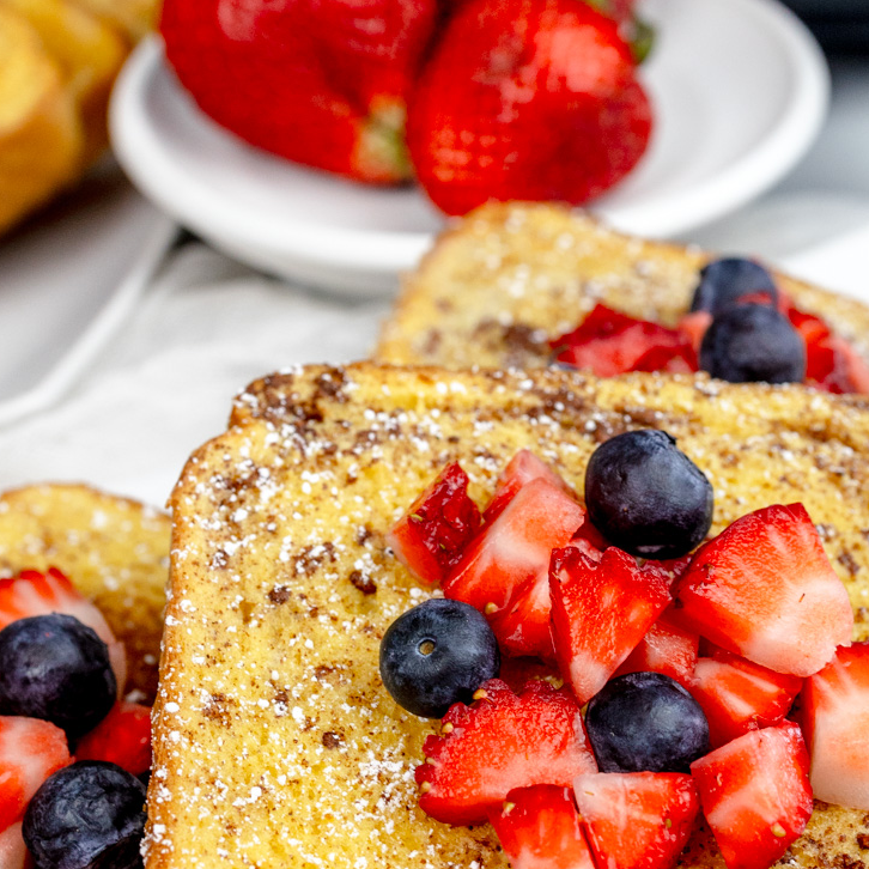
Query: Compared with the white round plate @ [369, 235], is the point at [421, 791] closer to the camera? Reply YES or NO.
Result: YES.
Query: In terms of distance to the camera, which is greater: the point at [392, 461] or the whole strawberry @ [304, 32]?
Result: The whole strawberry @ [304, 32].
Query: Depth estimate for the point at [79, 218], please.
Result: 50.1 cm.
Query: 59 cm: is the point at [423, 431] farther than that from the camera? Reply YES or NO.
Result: NO.
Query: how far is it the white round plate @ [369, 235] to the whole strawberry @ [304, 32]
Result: 3.2 cm.
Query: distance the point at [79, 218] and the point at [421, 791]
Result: 20.9 cm.
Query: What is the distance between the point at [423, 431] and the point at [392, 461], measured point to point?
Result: 0.6 cm.
